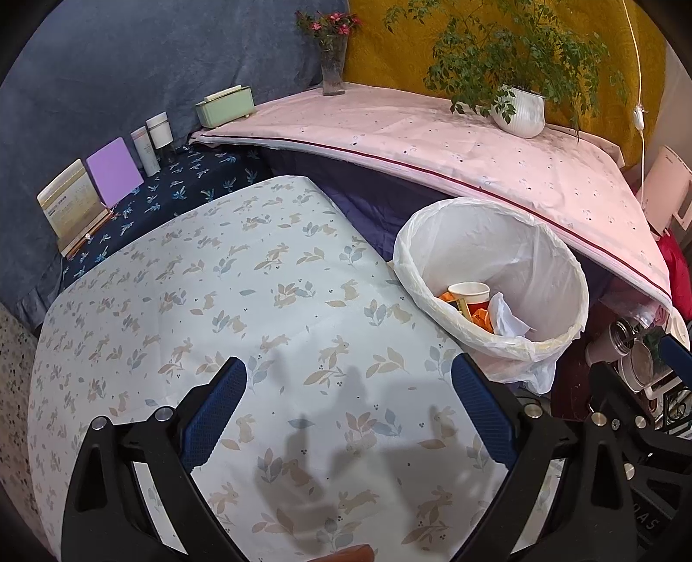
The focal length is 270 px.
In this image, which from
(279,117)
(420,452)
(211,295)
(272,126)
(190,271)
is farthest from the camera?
(279,117)

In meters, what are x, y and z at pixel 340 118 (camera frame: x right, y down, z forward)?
(-0.014, -0.434, 0.620)

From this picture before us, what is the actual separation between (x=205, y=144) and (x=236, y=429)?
0.916 meters

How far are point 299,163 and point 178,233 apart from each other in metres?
0.472

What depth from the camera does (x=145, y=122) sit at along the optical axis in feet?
2.029

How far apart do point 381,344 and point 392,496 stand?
13.0cm

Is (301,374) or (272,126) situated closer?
(301,374)

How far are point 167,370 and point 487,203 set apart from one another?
0.460 m

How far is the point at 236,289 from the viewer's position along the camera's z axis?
0.286 meters

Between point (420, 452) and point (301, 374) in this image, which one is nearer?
point (420, 452)

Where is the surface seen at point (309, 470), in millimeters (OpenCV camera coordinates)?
(-27, 142, 162)

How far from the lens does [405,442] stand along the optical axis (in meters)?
0.170

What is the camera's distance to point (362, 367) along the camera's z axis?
21.6 centimetres

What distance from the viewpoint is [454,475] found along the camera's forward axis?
0.146 m

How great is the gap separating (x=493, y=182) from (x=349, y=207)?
484mm

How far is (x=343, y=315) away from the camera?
0.251 m

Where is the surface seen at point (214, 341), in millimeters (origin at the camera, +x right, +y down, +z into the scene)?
(-132, 61, 241)

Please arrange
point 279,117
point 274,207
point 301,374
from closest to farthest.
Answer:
1. point 301,374
2. point 274,207
3. point 279,117

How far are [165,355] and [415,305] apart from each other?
268mm

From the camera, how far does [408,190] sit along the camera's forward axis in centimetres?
58.0

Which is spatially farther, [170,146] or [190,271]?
[170,146]

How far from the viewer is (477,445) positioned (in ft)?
0.521

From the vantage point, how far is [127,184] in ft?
2.070
